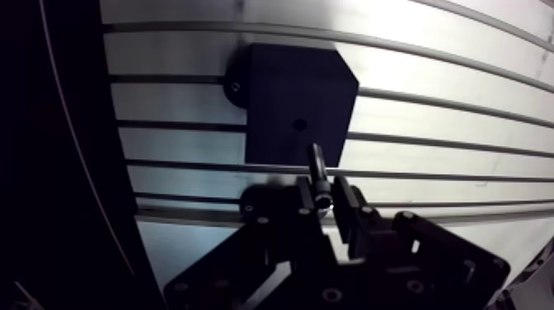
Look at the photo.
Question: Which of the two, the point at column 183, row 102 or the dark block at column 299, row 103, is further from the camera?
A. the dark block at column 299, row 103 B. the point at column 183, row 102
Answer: B.

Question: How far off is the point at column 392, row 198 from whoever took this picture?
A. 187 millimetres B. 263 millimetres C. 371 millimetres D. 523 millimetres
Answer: C.

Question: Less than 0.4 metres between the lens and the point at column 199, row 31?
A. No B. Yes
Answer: B.

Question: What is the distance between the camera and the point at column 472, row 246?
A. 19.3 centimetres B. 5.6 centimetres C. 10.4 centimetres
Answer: C.

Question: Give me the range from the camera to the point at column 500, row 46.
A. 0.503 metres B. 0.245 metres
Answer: B.

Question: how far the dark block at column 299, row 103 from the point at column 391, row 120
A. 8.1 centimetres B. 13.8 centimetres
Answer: B.

